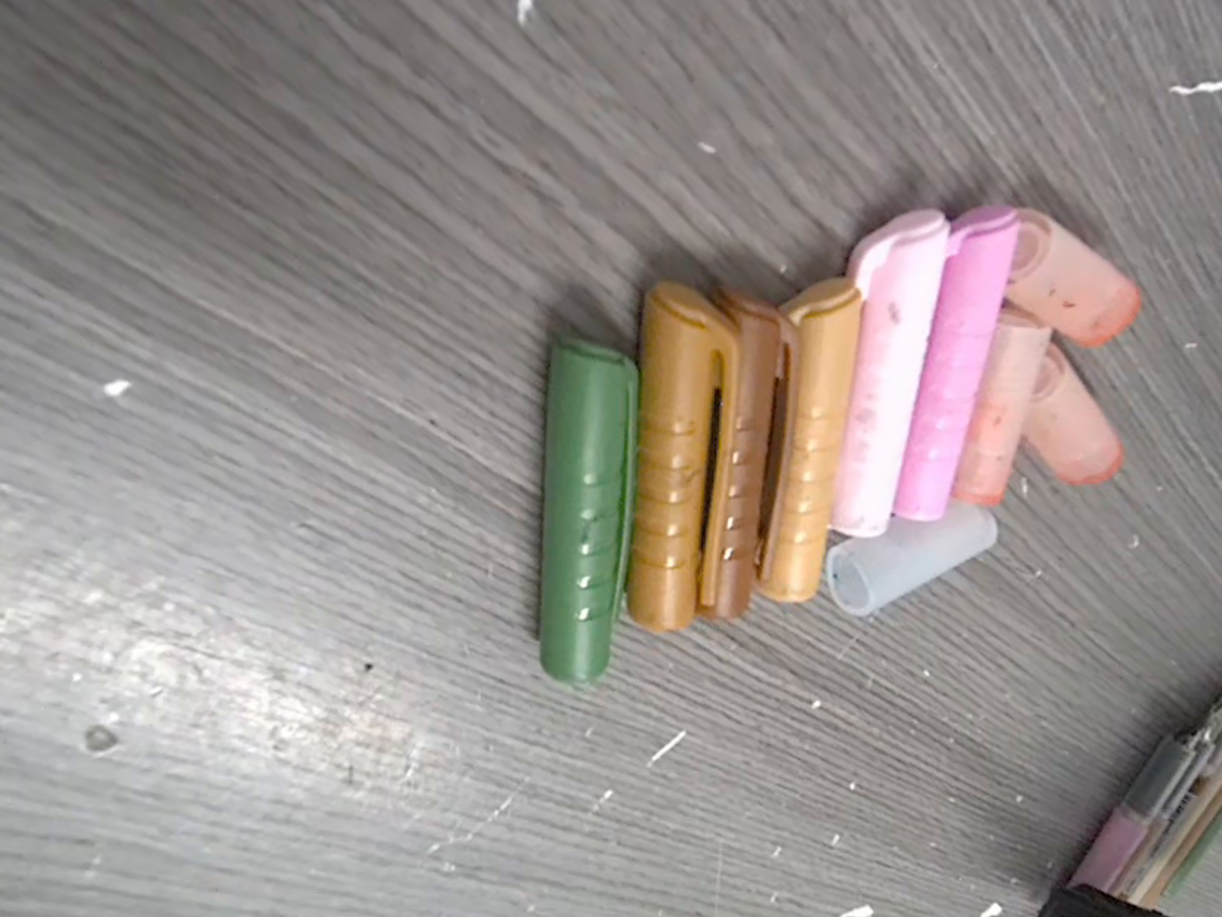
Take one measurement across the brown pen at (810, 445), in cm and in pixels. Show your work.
True size ≈ 5.8 cm
Edge pixels: (799, 601), (823, 281)
Size in the image = √((823 − 799)² + (601 − 281)²) = 321 px
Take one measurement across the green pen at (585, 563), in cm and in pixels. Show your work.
True size ≈ 5.9 cm
Edge pixels: (580, 683), (595, 344)
Size in the image = √((595 − 580)² + (683 − 344)²) = 339 px
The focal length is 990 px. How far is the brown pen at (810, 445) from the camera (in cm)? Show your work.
Distance from the camera = focal length × true size ÷ size in the image = 990 × 5.8 ÷ 321 = 17.9 cm
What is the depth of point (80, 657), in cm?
14.7
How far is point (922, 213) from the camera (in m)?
0.179
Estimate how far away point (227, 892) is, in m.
0.179
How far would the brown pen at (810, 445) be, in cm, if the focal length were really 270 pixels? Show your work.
Distance from the camera = focal length × true size ÷ size in the image = 270 × 5.8 ÷ 321 = 4.9 cm
